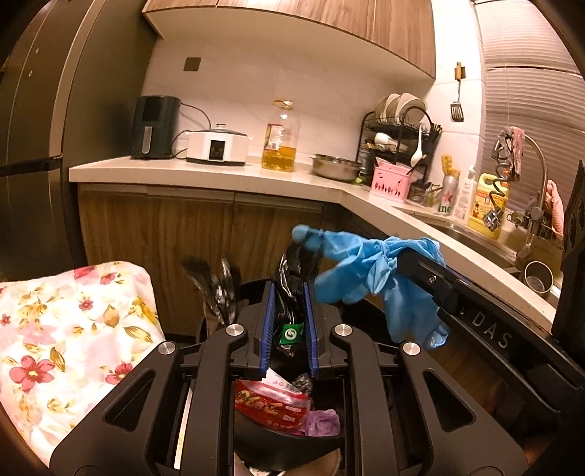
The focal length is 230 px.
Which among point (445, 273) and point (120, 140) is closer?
point (445, 273)

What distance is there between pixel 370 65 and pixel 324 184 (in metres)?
0.886

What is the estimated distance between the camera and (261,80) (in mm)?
974

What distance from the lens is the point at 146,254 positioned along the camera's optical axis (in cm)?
65.0

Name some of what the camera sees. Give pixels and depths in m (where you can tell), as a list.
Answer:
- red snack wrapper (272,403): 0.274 m
- crumpled black wrapper (293,286)

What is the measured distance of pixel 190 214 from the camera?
0.643 metres

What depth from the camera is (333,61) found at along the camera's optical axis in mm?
990

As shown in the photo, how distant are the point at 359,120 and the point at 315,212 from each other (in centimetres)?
83.2

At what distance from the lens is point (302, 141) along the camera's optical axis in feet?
3.813

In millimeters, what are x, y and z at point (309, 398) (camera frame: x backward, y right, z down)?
(-297, 28, 262)

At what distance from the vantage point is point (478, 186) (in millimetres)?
623

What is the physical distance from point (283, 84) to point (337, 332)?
50.22 inches

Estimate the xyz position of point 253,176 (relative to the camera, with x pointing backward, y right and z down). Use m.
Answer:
(-0.650, -0.116, -0.187)

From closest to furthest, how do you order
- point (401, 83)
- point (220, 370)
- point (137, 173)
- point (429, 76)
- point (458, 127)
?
point (220, 370), point (137, 173), point (458, 127), point (429, 76), point (401, 83)

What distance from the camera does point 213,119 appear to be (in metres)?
0.997

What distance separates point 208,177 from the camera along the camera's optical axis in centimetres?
60.7

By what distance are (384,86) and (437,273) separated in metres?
1.490

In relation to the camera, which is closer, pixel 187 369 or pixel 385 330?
pixel 187 369
